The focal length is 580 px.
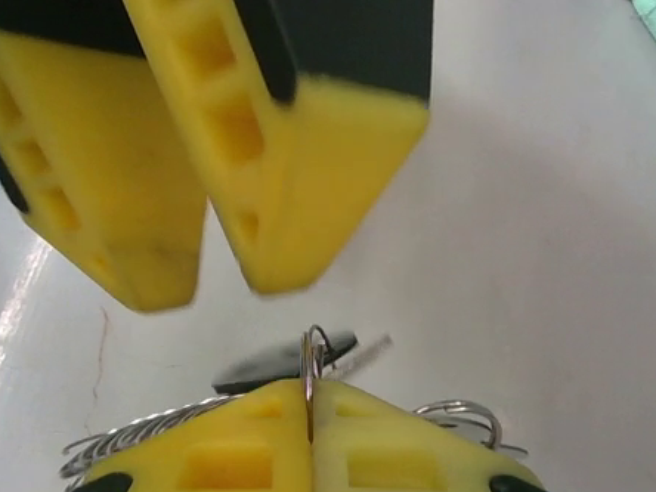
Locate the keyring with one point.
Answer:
(309, 359)

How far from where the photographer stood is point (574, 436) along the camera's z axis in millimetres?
280

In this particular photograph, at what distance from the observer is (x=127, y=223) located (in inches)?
4.57

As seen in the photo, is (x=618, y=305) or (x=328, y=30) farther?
(x=618, y=305)

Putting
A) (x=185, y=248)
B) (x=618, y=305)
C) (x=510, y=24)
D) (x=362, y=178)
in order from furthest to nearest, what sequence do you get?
(x=510, y=24) > (x=618, y=305) > (x=185, y=248) > (x=362, y=178)

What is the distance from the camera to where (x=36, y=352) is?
0.791ft

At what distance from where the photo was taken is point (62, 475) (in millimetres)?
225

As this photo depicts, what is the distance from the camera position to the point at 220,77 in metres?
0.080

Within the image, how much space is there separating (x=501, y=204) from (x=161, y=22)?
0.897ft

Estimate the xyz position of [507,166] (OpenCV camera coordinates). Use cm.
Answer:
(10.3, -4.6, 33.7)

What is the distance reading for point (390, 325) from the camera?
0.923 feet

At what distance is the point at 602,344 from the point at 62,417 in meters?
0.256

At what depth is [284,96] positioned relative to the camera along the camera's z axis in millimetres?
73

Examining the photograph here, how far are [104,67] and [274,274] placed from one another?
6.3cm

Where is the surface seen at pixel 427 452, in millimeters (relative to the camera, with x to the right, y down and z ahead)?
(12, 25, 72)

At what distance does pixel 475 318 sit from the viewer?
0.293 m

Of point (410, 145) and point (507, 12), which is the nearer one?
point (410, 145)

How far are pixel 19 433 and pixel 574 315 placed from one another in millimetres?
262
